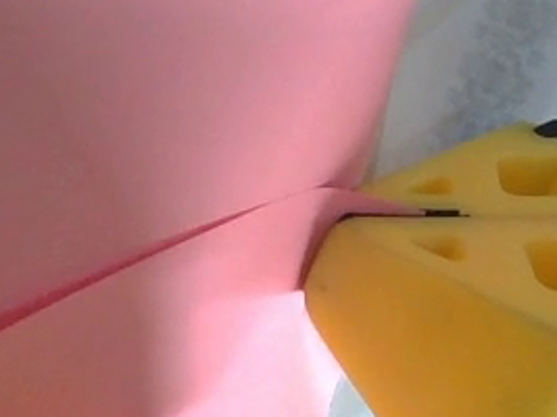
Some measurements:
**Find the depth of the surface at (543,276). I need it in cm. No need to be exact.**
The depth is 10 cm.

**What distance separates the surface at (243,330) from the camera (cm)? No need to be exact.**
Roughly 10 cm from the viewpoint.

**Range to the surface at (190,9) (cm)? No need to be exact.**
Roughly 7 cm from the viewpoint.

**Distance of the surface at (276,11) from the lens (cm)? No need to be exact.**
Looks like 8 cm.

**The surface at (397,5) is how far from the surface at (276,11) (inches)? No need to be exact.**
It's about 1 in.

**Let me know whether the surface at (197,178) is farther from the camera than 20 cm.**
nope

